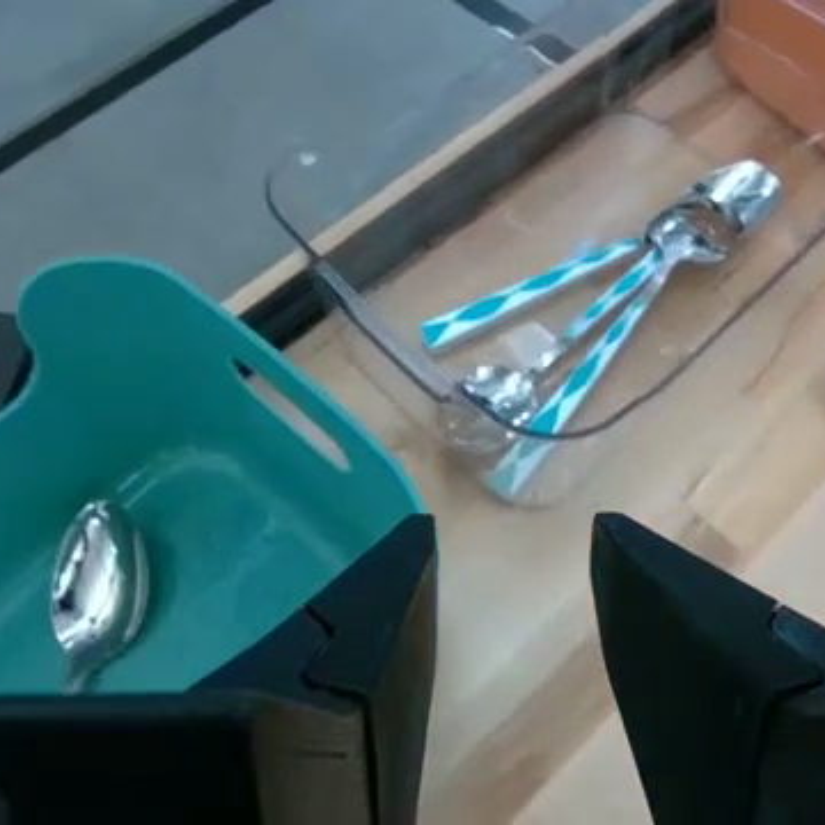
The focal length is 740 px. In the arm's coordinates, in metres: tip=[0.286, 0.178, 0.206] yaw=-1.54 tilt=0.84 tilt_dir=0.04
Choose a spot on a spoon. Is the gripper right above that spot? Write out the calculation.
Spoon: at (101, 571)
Spot straight below the gripper: (480, 715)
Gap right in the image ≈ -0.153 m
Gap up in the image ≈ 0.052 m
Image right, in the arm's axes = (cos(yaw), sin(yaw)) = (cos(-1.54), sin(-1.54)) = (0.031, -1.000)
Image up, in the arm's axes = (-sin(yaw), cos(yaw)) = (1.000, 0.031)
Move = gap right · image right + gap up · image up = -0.153 · (0.031, -1.000) + 0.052 · (1.000, 0.031) = (0.047, 0.155) m
New position = tip + move = (0.286, 0.178) + (0.047, 0.155) = (0.333, 0.333) m
Length of the move = √(0.047² + 0.155²) = 0.162 m
Lined up (within 0.02 m)? 0.162 ≥ 0.02, so no
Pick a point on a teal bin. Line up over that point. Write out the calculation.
Teal bin: at (143, 425)
Spot straight below the gripper: (480, 715)
Gap right in the image ≈ -0.145 m
Gap up in the image ≈ 0.114 m
Image right, in the arm's axes = (cos(yaw), sin(yaw)) = (cos(-1.54), sin(-1.54)) = (0.031, -1.000)
Image up, in the arm's axes = (-sin(yaw), cos(yaw)) = (1.000, 0.031)
Move = gap right · image right + gap up · image up = -0.145 · (0.031, -1.000) + 0.114 · (1.000, 0.031) = (0.110, 0.149) m
New position = tip + move = (0.286, 0.178) + (0.110, 0.149) = (0.396, 0.327) m
Length of the move = √(0.110² + 0.149²) = 0.185 m
Lined up to begin with (within 0.02 m)? 0.185 ≥ 0.02, so no
